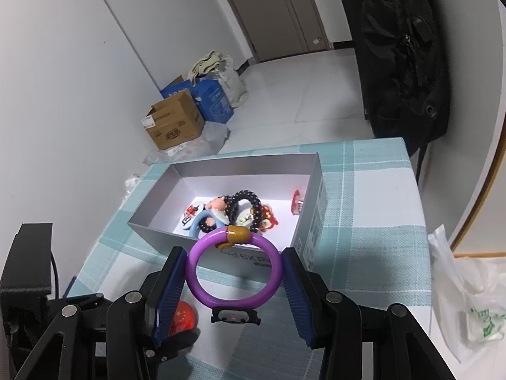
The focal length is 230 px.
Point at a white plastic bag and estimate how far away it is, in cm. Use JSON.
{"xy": [209, 143], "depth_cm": 116.5}
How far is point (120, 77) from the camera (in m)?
1.034
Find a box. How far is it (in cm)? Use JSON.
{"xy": [174, 122], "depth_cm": 110.3}
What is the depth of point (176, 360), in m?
0.160
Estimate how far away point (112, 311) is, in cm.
6.5
